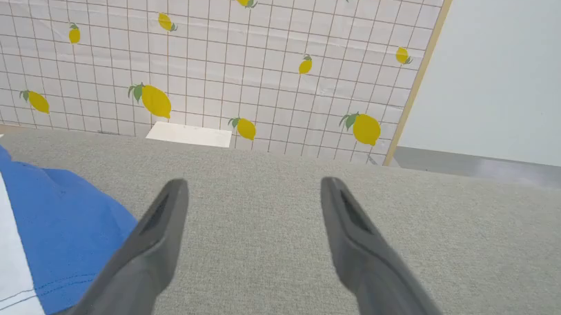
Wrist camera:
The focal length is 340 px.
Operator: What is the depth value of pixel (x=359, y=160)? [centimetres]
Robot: I'd say 101.7 cm.
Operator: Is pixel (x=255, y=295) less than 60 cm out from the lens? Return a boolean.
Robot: true
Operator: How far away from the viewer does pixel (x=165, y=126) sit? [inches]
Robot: Close to 36.3 in.
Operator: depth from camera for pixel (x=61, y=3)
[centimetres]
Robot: Maybe 75.7 cm.
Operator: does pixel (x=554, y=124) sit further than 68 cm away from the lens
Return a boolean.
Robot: true
